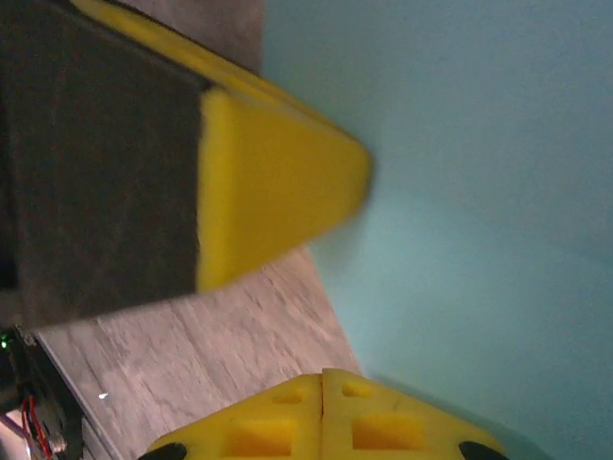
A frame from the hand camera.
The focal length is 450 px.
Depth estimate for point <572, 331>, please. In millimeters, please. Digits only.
73
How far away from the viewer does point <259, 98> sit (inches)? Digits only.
3.0
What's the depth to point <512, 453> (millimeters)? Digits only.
86
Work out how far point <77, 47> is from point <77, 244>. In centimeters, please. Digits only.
3.1
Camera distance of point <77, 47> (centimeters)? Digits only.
6.3
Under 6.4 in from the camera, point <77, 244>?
yes
